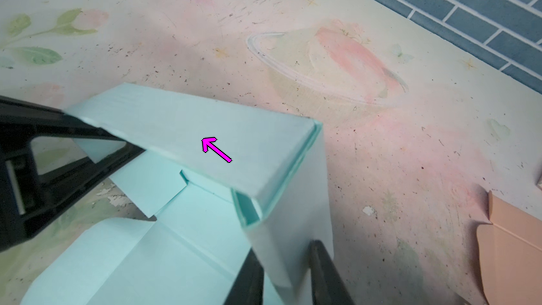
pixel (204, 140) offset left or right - 3.1 cm left
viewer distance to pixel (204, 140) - 8.7 cm
